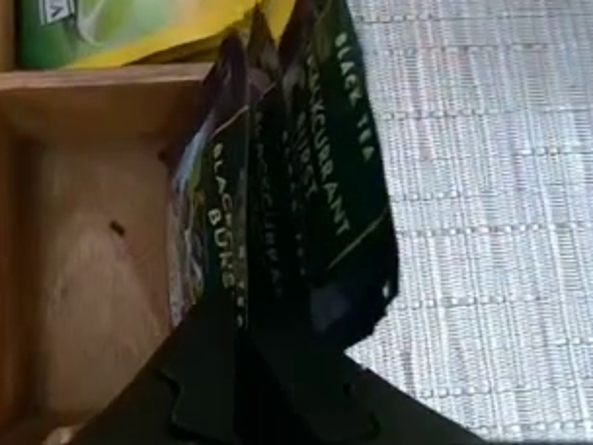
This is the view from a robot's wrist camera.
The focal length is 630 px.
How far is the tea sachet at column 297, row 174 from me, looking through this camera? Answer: 108 millimeters
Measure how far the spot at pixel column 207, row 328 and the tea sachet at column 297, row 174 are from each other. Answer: 34 millimeters
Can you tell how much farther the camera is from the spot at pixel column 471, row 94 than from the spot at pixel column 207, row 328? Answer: 112 millimeters
